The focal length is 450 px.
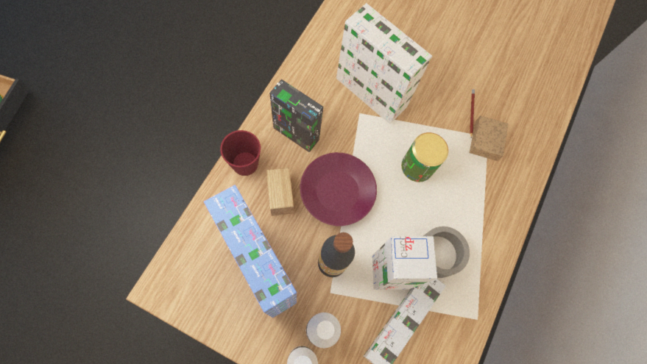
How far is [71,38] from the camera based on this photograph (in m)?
1.806

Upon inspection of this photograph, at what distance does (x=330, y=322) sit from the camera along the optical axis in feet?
2.488

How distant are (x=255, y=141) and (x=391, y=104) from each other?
0.990 ft

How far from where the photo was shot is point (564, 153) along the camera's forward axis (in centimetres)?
174.5

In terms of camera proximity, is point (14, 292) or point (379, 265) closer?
point (379, 265)

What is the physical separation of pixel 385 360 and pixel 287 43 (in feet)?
4.565

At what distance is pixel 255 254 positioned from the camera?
2.156 feet

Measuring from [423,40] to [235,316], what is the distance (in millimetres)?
785

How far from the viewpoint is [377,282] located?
2.841 feet

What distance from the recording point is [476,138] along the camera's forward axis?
1.002 m

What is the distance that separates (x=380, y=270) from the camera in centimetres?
84.4

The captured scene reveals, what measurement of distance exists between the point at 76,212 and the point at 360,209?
3.750 feet

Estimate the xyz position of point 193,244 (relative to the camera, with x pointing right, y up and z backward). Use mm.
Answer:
(-266, -129, -922)

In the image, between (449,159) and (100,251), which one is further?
(100,251)

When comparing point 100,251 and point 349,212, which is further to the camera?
point 100,251

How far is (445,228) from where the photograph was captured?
914 mm

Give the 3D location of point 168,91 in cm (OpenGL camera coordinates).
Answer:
(-60.5, 35.4, -175.7)
